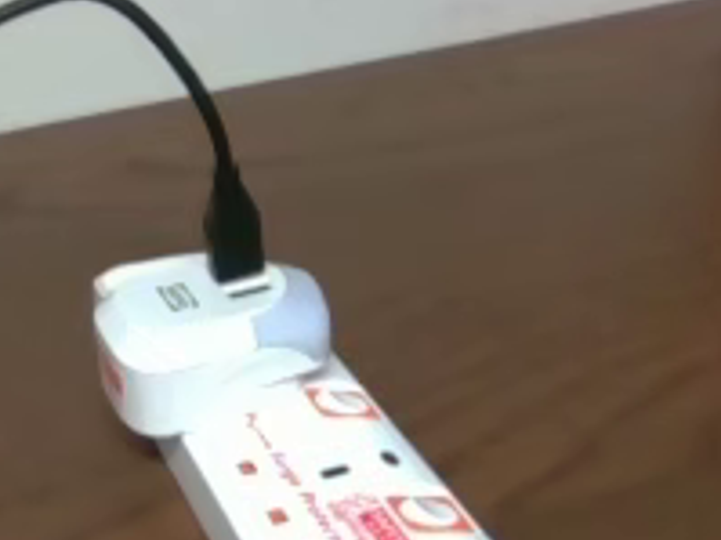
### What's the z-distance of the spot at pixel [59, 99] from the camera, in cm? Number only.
60.8

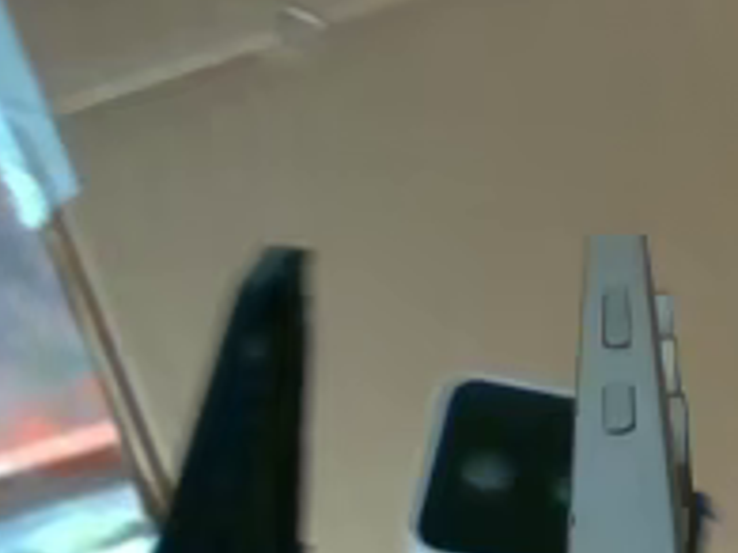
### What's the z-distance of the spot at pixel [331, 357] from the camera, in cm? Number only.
73.9

